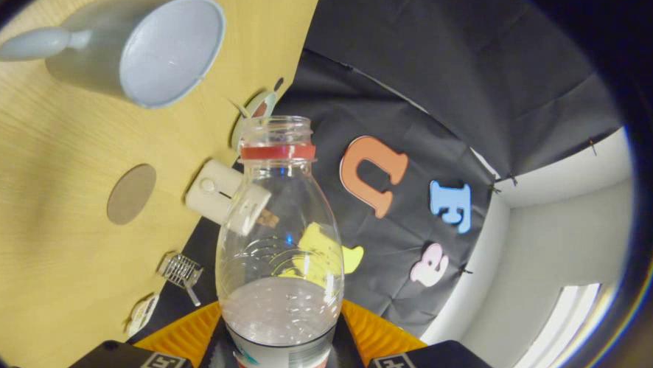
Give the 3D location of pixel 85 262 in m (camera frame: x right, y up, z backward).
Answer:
(-0.335, -0.120, -0.194)

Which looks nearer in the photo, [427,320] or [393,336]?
[393,336]

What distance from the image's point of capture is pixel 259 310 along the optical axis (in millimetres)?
89

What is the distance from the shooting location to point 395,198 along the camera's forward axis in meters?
1.045

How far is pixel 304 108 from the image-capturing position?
928 mm

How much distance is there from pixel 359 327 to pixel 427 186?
1.147 meters

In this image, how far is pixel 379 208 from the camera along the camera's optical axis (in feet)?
3.288

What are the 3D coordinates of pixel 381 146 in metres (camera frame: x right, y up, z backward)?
(0.246, 0.191, -1.043)

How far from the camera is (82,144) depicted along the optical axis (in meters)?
0.141

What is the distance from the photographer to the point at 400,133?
3.588 feet

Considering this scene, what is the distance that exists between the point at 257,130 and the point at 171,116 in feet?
0.958

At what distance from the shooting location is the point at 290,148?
9.6cm

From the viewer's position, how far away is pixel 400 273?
102.7cm

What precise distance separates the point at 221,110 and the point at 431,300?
54.60 inches

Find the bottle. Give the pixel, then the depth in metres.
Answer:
(279, 257), 0.092 metres

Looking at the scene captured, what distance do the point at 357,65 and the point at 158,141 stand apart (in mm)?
1006

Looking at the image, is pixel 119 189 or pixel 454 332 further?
pixel 454 332

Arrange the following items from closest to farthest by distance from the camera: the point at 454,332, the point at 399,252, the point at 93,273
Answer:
the point at 93,273, the point at 399,252, the point at 454,332
